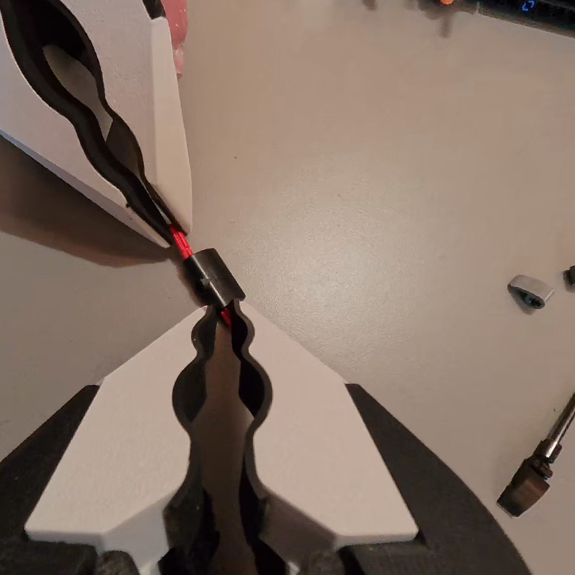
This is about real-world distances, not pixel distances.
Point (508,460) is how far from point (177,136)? 17.0 cm
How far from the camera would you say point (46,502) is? 5.7 cm
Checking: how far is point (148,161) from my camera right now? 13.2 cm
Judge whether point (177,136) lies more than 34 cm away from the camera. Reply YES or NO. NO
